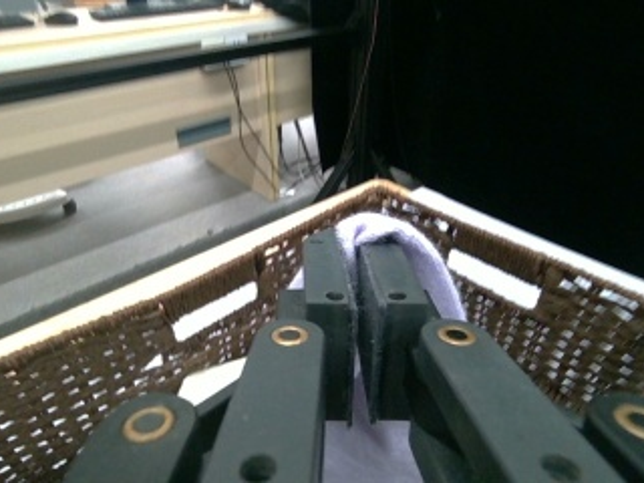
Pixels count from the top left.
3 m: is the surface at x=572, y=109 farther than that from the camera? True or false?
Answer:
false
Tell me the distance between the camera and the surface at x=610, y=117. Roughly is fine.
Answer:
1.1 m
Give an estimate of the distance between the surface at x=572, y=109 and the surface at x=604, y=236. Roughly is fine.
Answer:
0.3 m
